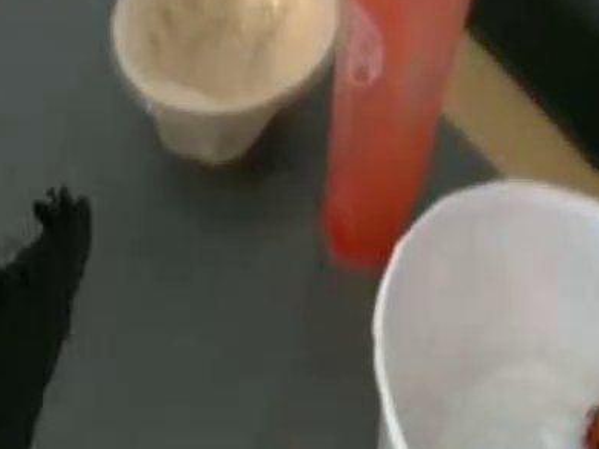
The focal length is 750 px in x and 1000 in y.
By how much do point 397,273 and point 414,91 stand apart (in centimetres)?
9.7

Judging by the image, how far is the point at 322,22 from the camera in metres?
0.585

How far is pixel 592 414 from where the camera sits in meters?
0.442

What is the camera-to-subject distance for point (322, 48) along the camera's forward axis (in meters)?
0.547

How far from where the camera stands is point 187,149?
53.1 centimetres

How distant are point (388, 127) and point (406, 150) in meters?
0.020

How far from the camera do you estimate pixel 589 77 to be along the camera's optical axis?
62.5 cm

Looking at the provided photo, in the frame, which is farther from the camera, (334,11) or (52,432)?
(334,11)

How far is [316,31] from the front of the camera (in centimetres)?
58.4

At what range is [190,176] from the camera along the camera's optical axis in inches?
21.21

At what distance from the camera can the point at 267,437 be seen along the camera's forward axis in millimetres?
415

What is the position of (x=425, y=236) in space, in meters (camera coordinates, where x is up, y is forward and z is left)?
(-0.005, 0.400, -0.069)

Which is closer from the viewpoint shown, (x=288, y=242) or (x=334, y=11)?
(x=288, y=242)

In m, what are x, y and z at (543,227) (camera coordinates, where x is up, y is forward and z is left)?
(-0.001, 0.436, -0.146)

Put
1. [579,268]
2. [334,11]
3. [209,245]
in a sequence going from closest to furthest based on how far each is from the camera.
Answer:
1. [579,268]
2. [209,245]
3. [334,11]

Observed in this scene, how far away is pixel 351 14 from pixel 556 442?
22.8 centimetres

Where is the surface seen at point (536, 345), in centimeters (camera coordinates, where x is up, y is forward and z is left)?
(-5.7, 46.3, -15.1)

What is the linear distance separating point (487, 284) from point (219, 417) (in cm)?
16.9

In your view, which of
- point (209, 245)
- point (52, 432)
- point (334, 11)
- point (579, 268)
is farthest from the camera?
point (334, 11)

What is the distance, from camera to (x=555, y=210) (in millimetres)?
431

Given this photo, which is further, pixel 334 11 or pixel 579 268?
pixel 334 11

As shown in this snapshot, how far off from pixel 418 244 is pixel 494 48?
36.9 centimetres

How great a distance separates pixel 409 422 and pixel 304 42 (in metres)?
0.266
